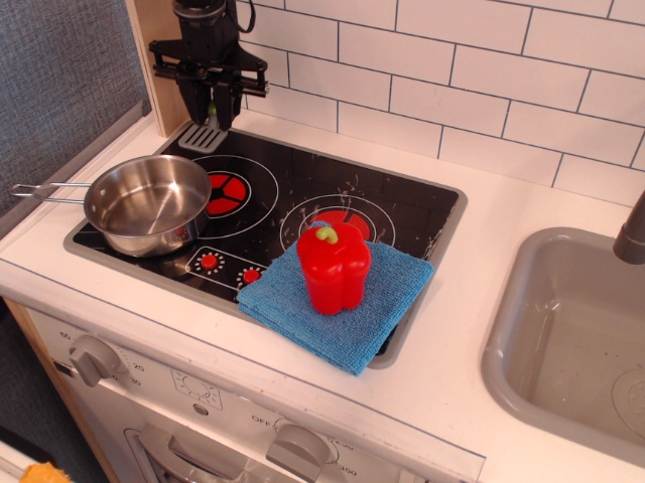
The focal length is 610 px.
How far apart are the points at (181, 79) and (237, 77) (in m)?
0.046
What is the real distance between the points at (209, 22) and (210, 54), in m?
0.029
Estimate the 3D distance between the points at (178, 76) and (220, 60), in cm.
4.1
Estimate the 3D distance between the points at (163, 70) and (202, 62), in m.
0.047
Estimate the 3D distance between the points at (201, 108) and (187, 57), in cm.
5.4
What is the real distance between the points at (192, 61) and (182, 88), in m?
0.030
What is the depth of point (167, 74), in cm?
52.0
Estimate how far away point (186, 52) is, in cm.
48.8
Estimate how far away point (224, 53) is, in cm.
49.5
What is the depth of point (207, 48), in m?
0.478
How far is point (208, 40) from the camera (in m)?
0.472
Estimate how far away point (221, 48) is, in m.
0.487
